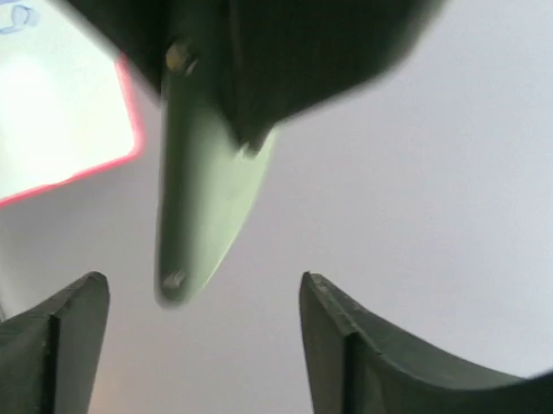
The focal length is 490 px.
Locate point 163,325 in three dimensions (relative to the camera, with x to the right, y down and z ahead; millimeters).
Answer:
(-173, 182, 728)

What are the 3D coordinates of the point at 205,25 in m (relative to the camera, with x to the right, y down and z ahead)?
(-0.013, -0.034, 0.090)

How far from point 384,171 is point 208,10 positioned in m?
0.62

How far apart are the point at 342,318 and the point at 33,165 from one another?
515 mm

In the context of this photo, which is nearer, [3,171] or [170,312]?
[3,171]

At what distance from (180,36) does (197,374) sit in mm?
738

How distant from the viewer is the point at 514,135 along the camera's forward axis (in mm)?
684

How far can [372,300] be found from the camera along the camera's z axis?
745 millimetres

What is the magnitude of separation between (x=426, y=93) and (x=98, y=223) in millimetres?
474

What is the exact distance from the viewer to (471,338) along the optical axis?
780 mm

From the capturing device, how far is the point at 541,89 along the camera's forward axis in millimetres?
669

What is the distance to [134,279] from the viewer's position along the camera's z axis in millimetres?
700

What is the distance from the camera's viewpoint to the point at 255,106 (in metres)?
0.10

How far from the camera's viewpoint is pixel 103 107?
0.57 metres

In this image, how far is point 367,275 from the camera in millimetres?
731

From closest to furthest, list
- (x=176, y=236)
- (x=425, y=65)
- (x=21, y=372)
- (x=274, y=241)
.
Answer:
(x=21, y=372), (x=176, y=236), (x=425, y=65), (x=274, y=241)

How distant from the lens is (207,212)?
12.1 centimetres

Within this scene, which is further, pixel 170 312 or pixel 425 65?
pixel 170 312

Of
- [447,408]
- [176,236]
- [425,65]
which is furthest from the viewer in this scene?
[425,65]

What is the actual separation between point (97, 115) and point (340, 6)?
54.5 centimetres

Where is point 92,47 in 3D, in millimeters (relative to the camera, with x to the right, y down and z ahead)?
(-214, -185, 553)

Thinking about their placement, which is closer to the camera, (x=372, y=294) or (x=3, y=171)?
(x=3, y=171)

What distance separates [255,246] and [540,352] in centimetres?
48.4
